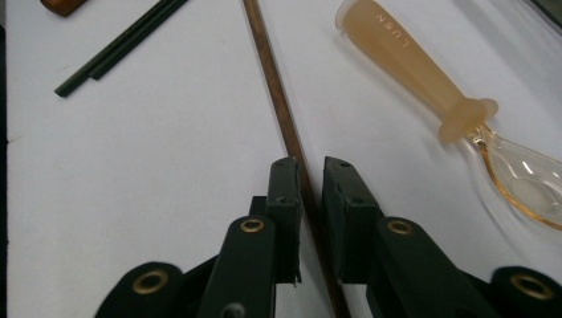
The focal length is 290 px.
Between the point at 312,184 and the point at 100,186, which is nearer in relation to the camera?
the point at 312,184

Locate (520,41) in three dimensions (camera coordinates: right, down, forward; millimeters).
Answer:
(112, -55, 133)

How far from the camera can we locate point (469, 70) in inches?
5.14

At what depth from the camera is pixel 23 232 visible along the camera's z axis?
4.83 inches

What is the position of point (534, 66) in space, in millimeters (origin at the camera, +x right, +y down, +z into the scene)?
(113, -41, 128)

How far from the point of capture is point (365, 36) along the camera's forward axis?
130 millimetres

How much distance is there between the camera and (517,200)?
0.108m

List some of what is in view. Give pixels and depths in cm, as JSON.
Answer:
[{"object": "chopstick", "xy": [271, 86], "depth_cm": 13.8}]

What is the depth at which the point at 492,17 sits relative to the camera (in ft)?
0.459

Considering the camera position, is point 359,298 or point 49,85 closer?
point 359,298

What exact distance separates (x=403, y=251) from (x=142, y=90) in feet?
0.456

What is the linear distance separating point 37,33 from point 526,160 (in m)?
0.257

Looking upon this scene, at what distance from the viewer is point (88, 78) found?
152 mm

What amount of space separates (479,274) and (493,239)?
14 mm

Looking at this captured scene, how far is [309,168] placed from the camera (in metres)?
0.108

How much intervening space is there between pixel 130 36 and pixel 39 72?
0.178 ft

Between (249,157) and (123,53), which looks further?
(123,53)

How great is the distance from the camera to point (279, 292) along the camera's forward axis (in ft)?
0.343
